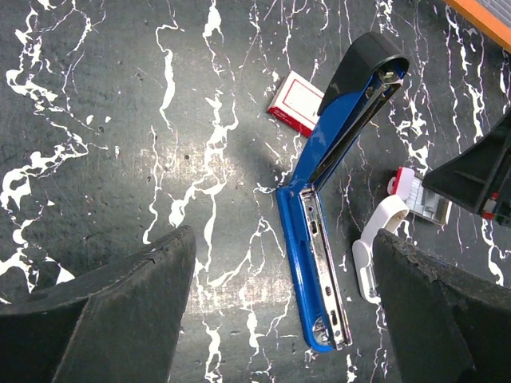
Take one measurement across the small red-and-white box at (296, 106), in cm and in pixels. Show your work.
True span ≈ 4.1 cm
Opposite edges: (286, 123), (311, 85)
Apparent span = √((311 - 286)² + (123 - 85)²) = 45 px
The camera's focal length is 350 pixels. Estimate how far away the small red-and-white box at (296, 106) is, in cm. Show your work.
Distance = focal length × true span / apparent span = 350 × 4.1 / 45 = 31.9 cm
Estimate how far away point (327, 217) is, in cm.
32.5
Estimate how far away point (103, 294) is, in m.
0.078
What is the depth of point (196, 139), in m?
0.280
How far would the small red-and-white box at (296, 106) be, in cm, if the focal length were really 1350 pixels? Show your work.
Distance = focal length × true span / apparent span = 1350 × 4.1 / 45 = 123.0 cm
